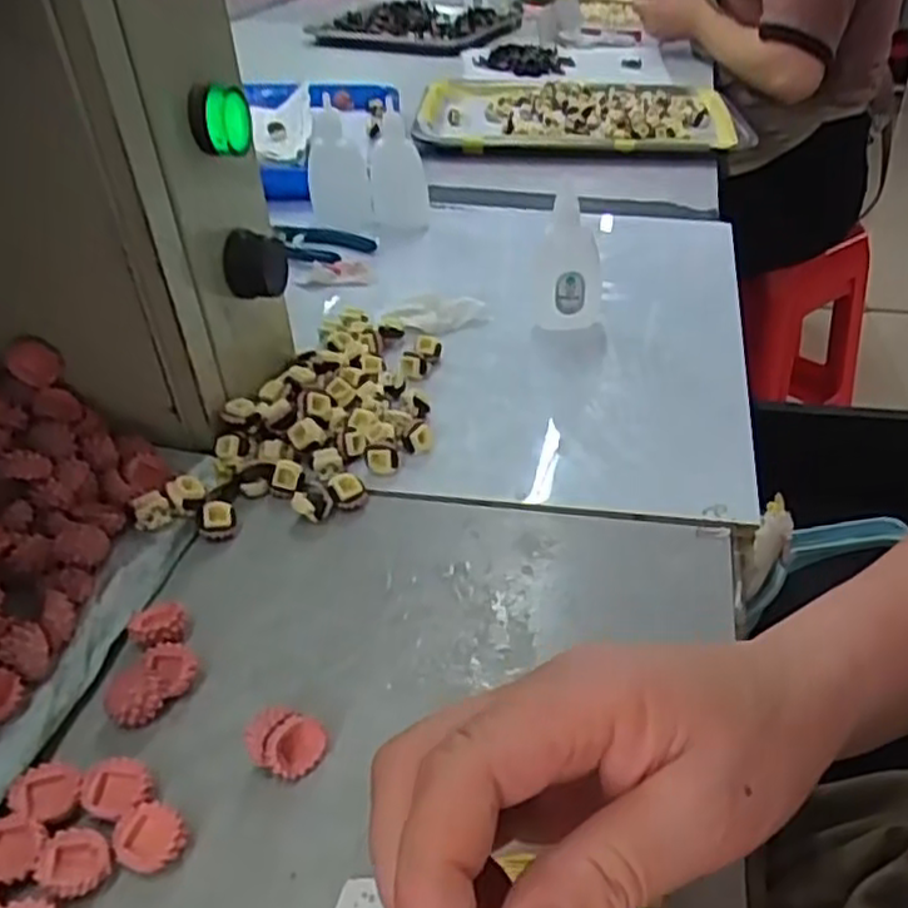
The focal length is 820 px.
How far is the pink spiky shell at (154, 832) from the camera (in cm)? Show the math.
Edges: (111, 839), (188, 839)
Actual size ≈ 2.4 cm
Apparent size = 188 - 111 = 77 px
Depth = focal length · actual size / apparent size = 820 · 2.4 / 77 = 25.6 cm
